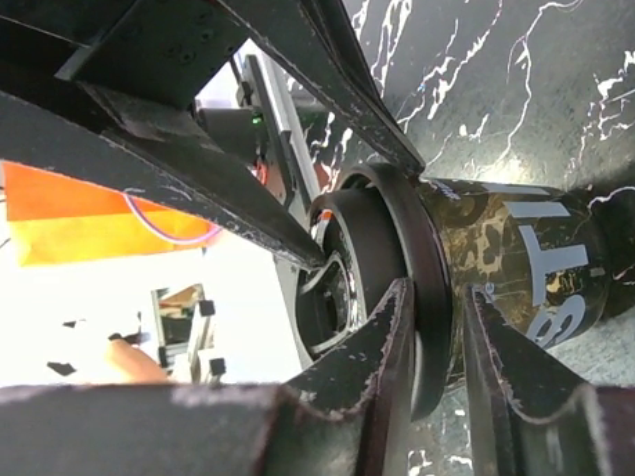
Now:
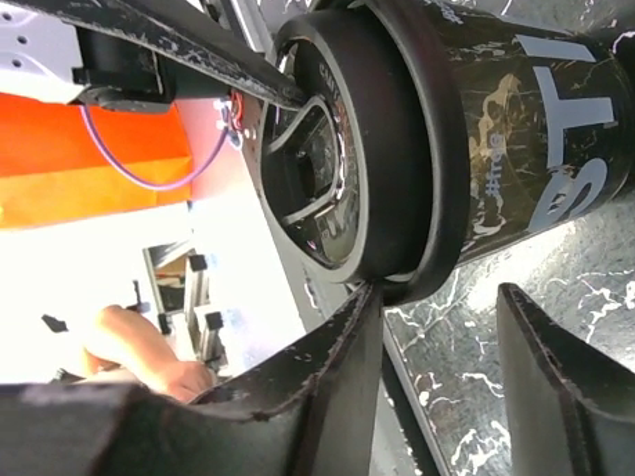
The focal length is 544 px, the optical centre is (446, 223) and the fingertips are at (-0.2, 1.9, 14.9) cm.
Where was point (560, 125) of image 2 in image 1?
[543, 270]
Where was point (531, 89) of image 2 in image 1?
[517, 242]
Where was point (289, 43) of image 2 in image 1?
[320, 212]
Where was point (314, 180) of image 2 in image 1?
[336, 317]
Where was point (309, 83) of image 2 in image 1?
[331, 243]
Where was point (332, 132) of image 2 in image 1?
[346, 283]
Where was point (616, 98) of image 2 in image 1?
[589, 246]
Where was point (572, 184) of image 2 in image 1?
[556, 316]
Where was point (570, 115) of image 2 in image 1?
[551, 262]
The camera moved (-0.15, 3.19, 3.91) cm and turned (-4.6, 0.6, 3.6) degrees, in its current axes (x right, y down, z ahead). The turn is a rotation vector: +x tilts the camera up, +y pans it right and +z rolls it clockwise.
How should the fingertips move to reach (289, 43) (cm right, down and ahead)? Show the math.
Same point in image 1: (320, 212)
Lens distortion: small
Without the rotation = (320, 212) rotated by (4.6, -0.6, -3.6) degrees = (312, 176)
Shift in y = 176 − 43 = 133 px
Pixels from centre = 176 − 223 = -47 px
Depth = (focal length × move down − pixels from centre × move ahead) / shift = (544 × 3.19 − (-47) × 3.91) / 133 = (1735.36 − (-183.77)) / 133 = 1919.13 / 133 = 14.4 cm
Right of the camera = (x − centre x) × depth / focal length = (289 − 446) × 14.4 / 544 = -4.2 cm
Down from the camera = (y − centre y) × depth / focal length = (43 − 223) × 14.4 / 544 = -4.8 cm
Offset = (right, down, depth) − fingertips = (-4.2, -4.8, 14.4) − (-0.2, 1.9, 14.9) = (-4.0, -6.7, -0.5) cm
Between the fingers? no
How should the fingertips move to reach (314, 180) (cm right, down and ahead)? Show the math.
Same point in image 1: (336, 317)
Lens distortion: small
Without the rotation = (336, 317) rotated by (4.6, -0.6, -3.6) degrees = (336, 280)
Shift in y = 280 − 180 = 100 px
Pixels from centre = 280 − 223 = 57 px
Depth = (focal length × move down − pixels from centre × move ahead) / shift = (544 × 3.19 − 57 × 3.91) / 100 = (1735.36 − 222.87) / 100 = 1512.49 / 100 = 15.1 cm
Right of the camera = (x − centre x) × depth / focal length = (314 − 446) × 15.1 / 544 = -3.7 cm
Down from the camera = (y − centre y) × depth / focal length = (180 − 223) × 15.1 / 544 = -1.2 cm
Offset = (right, down, depth) − fingertips = (-3.7, -1.2, 15.1) − (-0.2, 1.9, 14.9) = (-3.5, -3.1, 0.2) cm
Between the fingers? no
